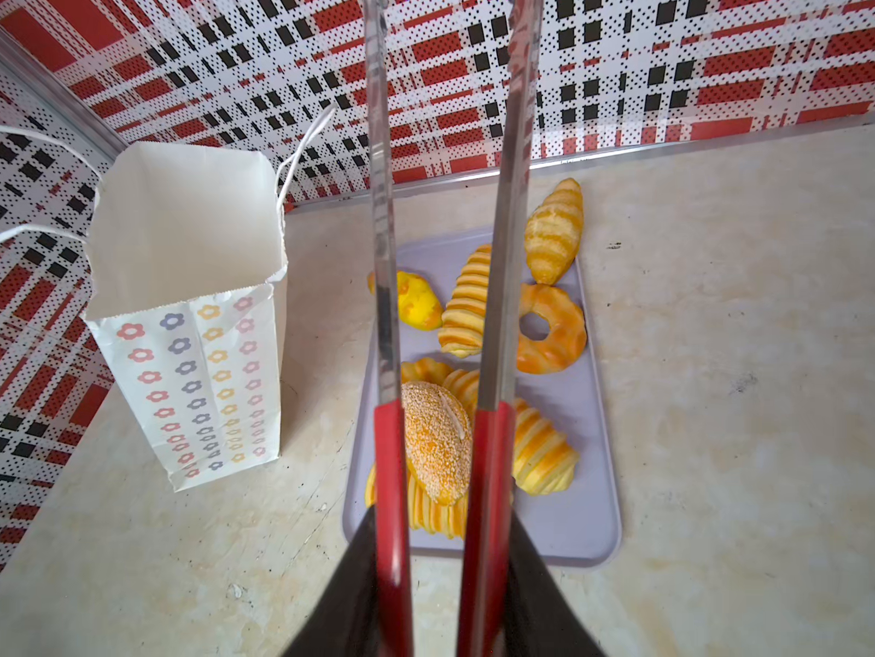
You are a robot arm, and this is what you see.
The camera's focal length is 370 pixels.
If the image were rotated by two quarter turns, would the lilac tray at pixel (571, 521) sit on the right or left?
left
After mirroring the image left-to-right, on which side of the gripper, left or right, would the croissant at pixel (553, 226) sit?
left
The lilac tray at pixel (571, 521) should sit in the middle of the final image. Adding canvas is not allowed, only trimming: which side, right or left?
left
